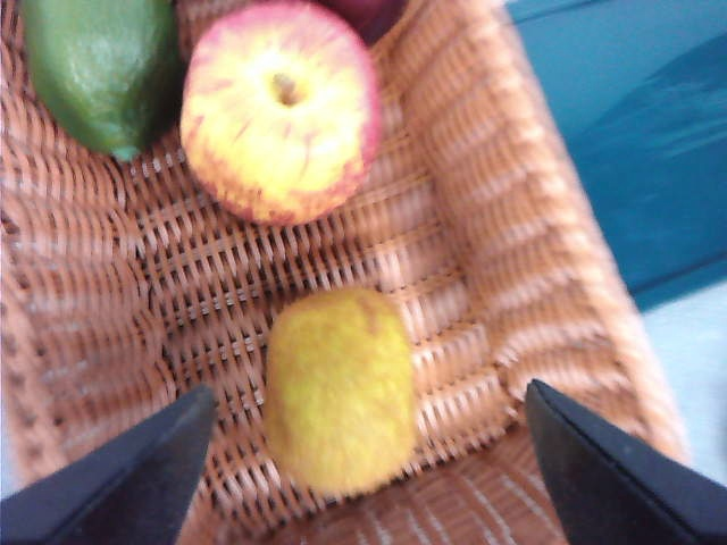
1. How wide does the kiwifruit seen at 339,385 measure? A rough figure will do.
~5 cm
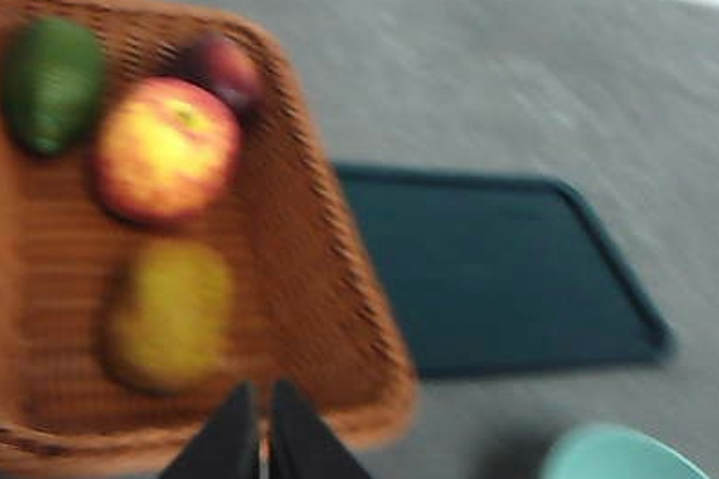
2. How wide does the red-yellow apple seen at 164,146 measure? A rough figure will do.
~7 cm
